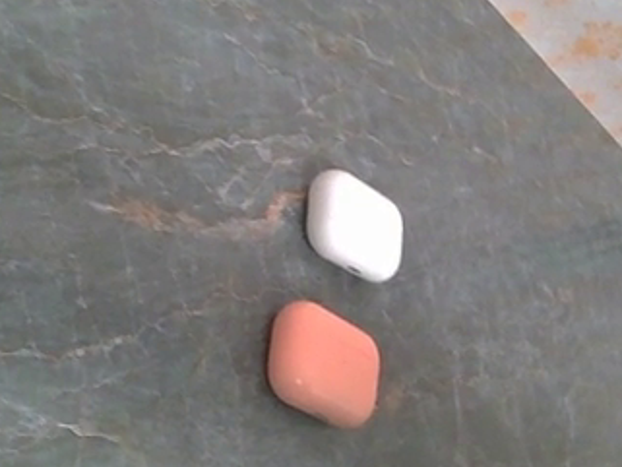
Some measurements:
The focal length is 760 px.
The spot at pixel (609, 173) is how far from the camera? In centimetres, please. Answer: Its depth is about 72.6 cm.
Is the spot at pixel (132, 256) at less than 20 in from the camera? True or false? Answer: true
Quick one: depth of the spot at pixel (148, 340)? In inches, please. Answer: Approximately 10.8 in.
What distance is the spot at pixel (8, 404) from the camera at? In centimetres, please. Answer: Around 22.7 cm.
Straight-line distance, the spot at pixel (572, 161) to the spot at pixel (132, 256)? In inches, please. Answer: Just about 19.0 in.
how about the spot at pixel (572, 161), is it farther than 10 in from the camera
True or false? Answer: true
